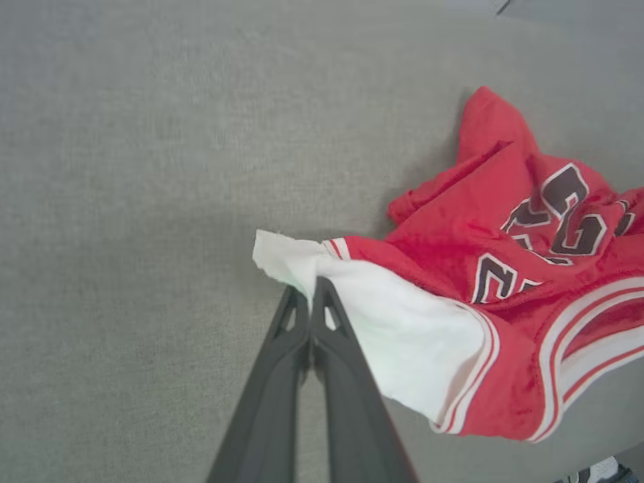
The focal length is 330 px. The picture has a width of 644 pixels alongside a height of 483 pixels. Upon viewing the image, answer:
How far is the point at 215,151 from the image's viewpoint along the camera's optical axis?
23.9 cm

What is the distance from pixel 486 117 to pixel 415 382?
0.252 m

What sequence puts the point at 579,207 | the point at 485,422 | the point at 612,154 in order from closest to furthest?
the point at 485,422, the point at 579,207, the point at 612,154

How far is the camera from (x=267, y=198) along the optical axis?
0.797 ft

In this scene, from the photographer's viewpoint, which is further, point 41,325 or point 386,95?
point 386,95

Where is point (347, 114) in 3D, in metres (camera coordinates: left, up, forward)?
(-0.021, 0.108, 0.277)

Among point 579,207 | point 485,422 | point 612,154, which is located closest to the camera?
point 485,422

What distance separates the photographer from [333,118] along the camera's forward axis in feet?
0.895

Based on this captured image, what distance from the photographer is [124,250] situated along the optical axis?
212 millimetres

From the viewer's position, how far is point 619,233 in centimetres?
25.5

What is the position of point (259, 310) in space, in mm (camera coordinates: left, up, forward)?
(43, -48, 228)

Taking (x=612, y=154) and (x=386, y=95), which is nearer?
(x=386, y=95)

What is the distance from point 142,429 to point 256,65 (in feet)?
0.910

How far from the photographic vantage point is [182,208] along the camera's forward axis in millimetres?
226

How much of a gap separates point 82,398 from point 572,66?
0.592 meters

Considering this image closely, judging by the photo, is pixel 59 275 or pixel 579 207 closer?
pixel 59 275

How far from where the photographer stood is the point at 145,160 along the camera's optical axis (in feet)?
0.740

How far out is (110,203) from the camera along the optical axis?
214mm

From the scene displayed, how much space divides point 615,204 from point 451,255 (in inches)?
5.63

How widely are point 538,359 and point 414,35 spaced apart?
12.24 inches

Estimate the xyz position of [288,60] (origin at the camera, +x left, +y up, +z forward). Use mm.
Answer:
(29, 156, 276)

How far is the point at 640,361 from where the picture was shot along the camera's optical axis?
0.340 m

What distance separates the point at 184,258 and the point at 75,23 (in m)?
0.207
